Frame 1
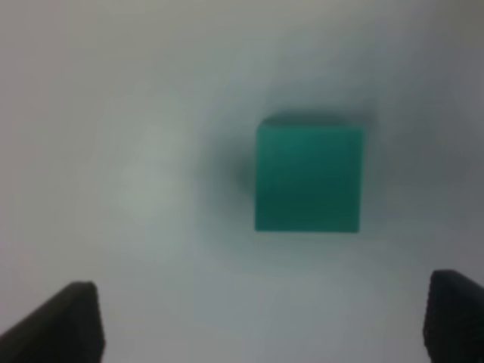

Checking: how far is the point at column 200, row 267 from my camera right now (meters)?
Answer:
Approximately 0.213 meters.
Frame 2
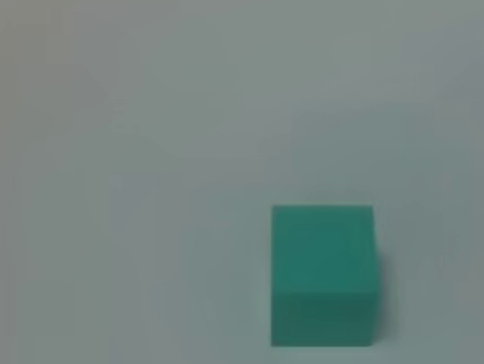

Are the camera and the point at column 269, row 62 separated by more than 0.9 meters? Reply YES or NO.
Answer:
NO
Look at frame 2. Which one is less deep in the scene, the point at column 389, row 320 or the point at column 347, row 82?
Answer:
The point at column 389, row 320 is nearer the lens.
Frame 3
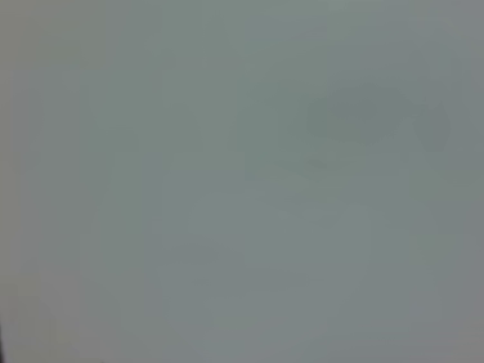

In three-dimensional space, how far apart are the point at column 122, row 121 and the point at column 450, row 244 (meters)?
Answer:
Somewhere around 0.188 meters.
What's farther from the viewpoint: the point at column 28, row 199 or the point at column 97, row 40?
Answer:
The point at column 97, row 40, I'd say.
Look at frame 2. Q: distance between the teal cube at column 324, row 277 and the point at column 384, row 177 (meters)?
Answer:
Looks like 0.094 meters.
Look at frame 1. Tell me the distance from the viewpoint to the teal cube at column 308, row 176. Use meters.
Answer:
0.170 meters.
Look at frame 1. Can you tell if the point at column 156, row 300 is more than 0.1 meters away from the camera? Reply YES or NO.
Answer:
YES
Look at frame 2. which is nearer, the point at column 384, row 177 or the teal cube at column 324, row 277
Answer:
Closer: the teal cube at column 324, row 277
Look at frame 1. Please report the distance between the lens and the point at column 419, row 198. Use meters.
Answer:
Depth: 0.204 meters.
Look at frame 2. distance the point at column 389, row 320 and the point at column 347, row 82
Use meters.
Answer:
That's roughly 0.137 meters.
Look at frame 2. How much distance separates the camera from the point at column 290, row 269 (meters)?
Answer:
0.385 meters.
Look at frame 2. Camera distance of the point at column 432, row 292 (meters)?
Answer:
It's 0.420 meters away.
